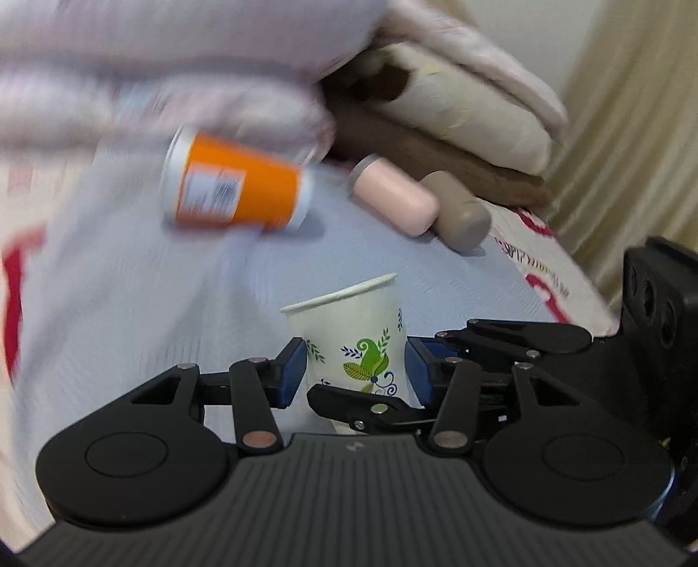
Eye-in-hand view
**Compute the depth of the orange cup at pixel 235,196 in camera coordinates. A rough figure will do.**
About 252 mm

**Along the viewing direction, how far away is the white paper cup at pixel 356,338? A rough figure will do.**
About 144 mm

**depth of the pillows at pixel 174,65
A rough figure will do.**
About 291 mm

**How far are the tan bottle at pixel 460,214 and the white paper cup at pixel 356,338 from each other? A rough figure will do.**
About 295 mm

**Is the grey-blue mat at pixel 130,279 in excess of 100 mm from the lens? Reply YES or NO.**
YES

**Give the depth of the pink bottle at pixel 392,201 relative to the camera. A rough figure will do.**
About 386 mm

